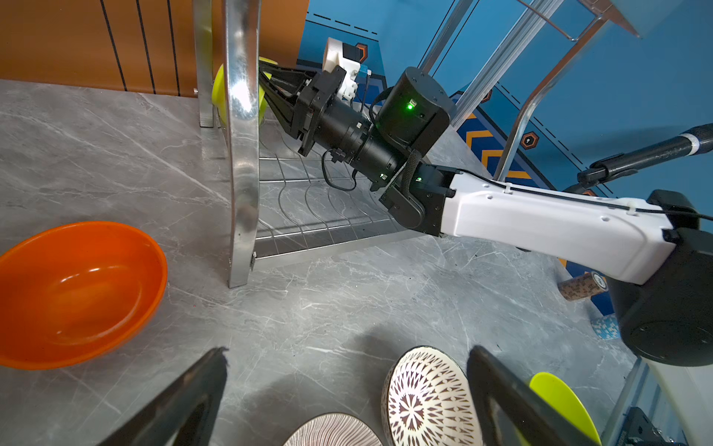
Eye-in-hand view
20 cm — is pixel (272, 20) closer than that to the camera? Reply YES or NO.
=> NO
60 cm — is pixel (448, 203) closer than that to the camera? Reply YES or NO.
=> YES
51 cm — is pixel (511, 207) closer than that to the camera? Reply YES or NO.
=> YES
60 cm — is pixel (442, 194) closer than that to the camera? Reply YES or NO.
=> YES
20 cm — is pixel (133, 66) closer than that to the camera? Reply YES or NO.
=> NO
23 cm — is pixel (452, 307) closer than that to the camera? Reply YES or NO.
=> NO
